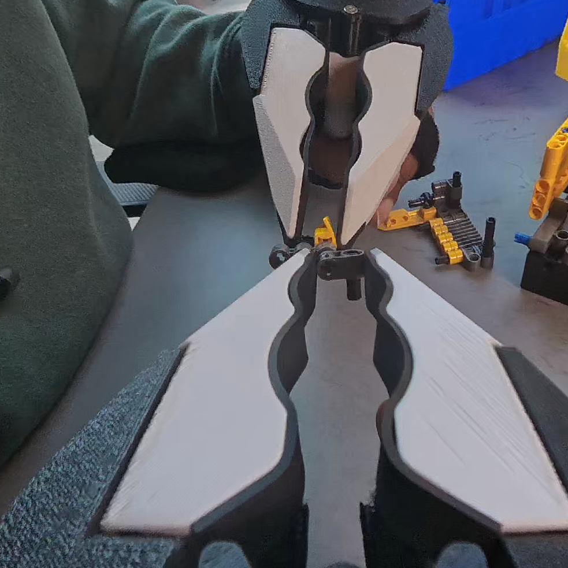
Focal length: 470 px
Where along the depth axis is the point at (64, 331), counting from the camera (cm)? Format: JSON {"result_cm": 26.2}
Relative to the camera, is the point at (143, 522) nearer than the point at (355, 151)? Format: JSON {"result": true}
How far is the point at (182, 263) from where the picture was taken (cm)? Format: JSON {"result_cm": 31.3}
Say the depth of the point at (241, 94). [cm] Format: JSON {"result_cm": 34.3}
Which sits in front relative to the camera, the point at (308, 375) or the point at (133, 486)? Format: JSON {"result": "point at (133, 486)"}
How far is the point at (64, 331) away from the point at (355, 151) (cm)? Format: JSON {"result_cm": 17.9}
